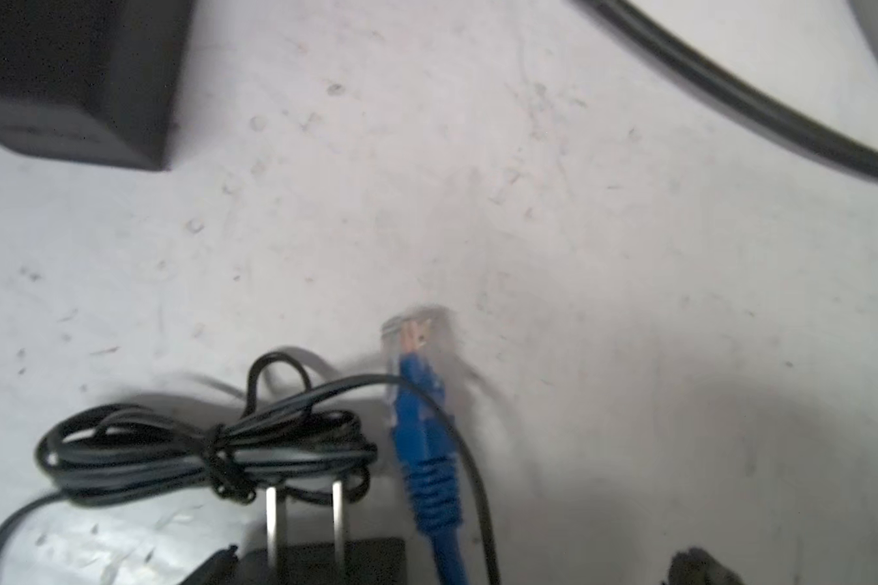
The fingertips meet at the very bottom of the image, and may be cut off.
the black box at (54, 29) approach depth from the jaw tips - 0.040 m
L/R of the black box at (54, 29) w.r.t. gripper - left
